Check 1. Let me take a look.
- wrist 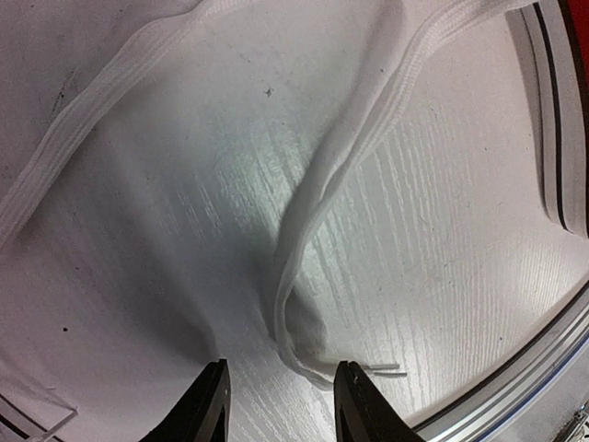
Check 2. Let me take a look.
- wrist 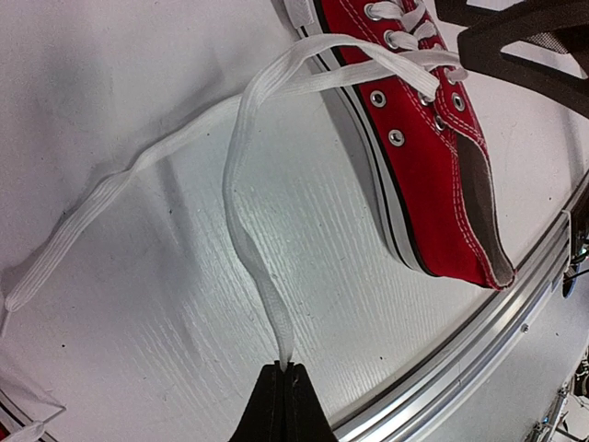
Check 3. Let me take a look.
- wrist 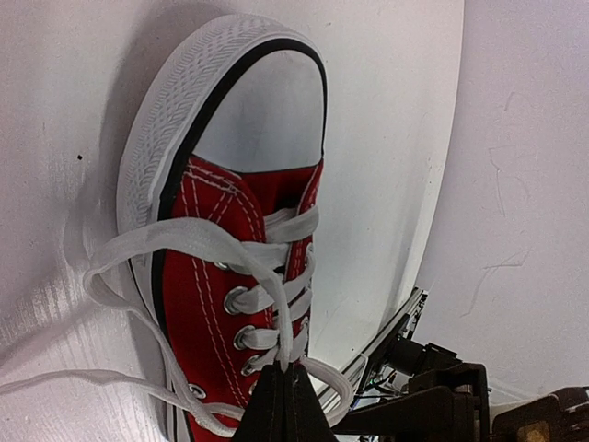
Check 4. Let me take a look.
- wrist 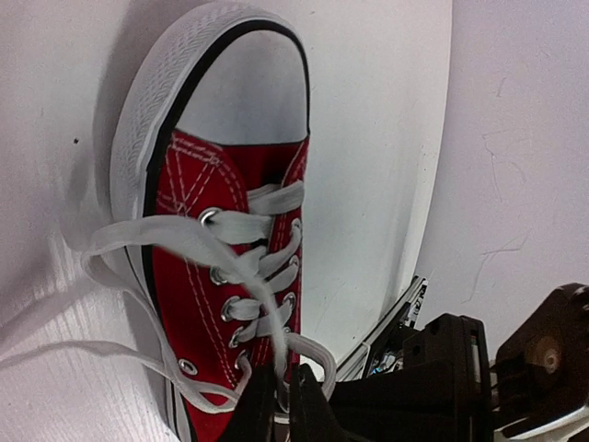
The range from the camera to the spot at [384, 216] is 0.36 meters.
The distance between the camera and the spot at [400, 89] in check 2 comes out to 0.13 meters.
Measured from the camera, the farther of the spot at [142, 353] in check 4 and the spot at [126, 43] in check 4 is the spot at [142, 353] in check 4.
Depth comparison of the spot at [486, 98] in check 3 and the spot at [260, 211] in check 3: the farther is the spot at [486, 98] in check 3.
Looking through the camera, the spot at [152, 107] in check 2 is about 0.13 meters away.
